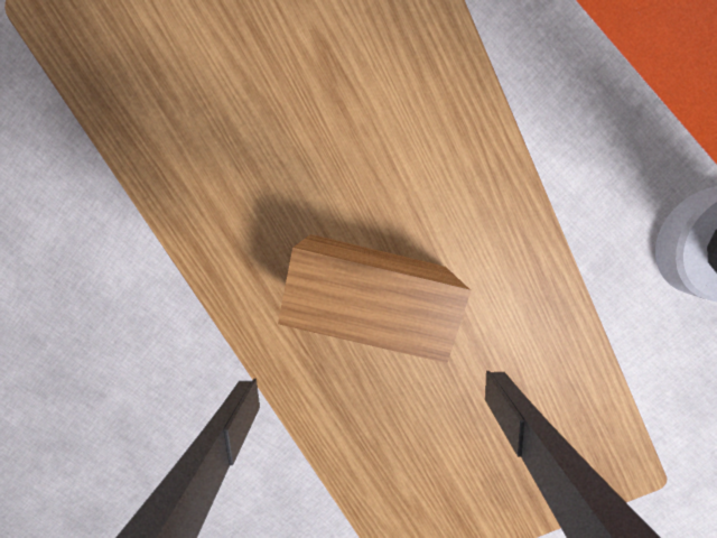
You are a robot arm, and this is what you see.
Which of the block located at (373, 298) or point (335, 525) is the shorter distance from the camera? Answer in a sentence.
In this photo, of the block located at (373, 298) and point (335, 525), the one closer to the camera is the block located at (373, 298).

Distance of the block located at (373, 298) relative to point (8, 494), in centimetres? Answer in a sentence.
The block located at (373, 298) lies at a distance from point (8, 494) of about 44.6 centimetres.

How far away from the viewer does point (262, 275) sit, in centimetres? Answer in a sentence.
Looking through the camera, point (262, 275) is about 28.9 centimetres away.

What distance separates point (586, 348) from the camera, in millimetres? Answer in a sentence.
Seen from the camera, point (586, 348) lies at a depth of 298 millimetres.

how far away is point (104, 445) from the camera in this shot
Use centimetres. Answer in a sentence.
Looking through the camera, point (104, 445) is about 33.3 centimetres away.

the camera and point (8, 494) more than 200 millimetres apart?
yes

